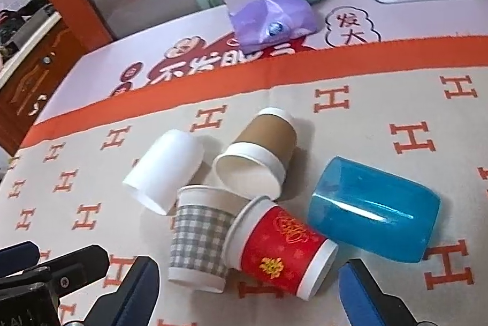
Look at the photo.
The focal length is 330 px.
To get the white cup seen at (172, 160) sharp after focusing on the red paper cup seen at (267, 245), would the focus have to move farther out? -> yes
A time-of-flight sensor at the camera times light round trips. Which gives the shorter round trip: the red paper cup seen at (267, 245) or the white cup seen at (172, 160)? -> the red paper cup
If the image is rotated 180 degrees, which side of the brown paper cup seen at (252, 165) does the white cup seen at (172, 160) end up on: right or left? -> right
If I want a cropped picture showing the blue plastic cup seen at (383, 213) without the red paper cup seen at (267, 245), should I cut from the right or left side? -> left
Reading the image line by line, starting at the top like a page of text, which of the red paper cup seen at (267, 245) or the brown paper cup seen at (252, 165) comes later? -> the red paper cup
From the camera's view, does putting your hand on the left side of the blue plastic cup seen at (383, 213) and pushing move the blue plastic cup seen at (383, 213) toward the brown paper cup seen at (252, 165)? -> no
